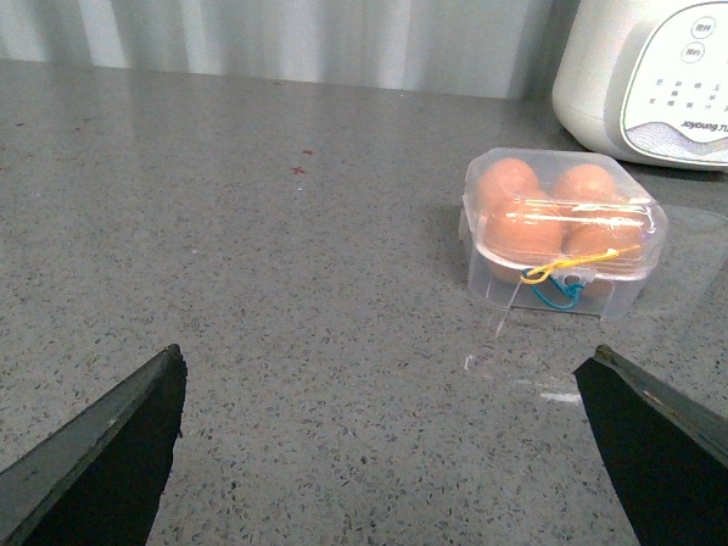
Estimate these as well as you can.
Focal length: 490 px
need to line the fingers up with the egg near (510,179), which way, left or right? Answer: That's right.
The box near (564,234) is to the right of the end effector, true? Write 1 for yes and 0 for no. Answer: 1
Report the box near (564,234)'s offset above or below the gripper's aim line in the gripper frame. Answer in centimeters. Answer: The gripper should go 5 centimeters down.
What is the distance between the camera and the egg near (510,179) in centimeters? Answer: About 29 centimeters.
